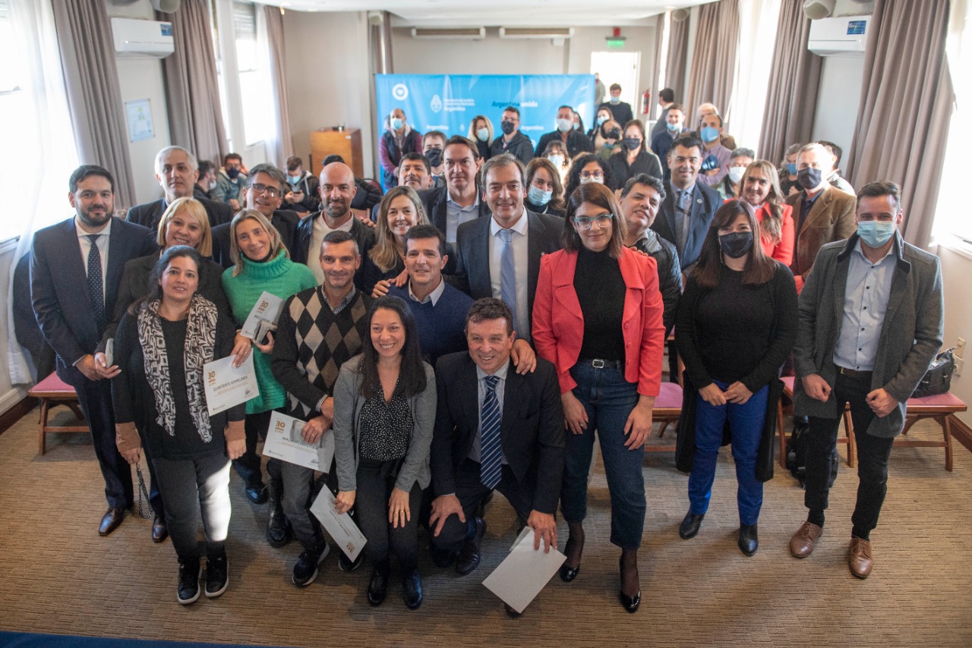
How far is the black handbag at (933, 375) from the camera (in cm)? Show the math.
Endpoints: (954, 347), (926, 396)
True size ~ 29.6 cm
Size in the image = sqrt((954 - 926)**2 + (396 - 347)**2) = 56 px
Focal length ~ 650 px
Distance from the camera = focal length * true size / size in the image = 650 * 29.6 / 56 = 343.6 cm
